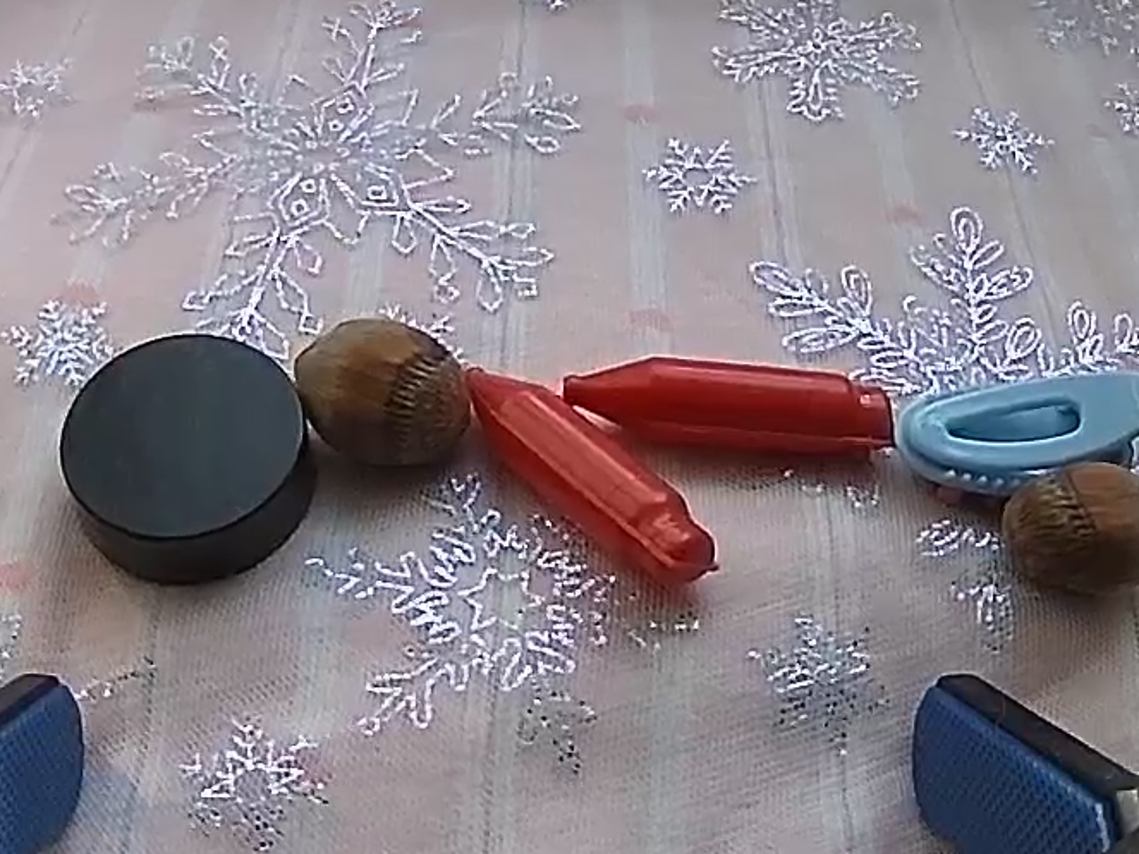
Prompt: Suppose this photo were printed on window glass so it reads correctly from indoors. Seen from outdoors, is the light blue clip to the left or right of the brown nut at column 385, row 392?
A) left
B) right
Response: A)

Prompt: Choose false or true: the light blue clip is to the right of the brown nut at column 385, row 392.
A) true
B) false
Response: A)

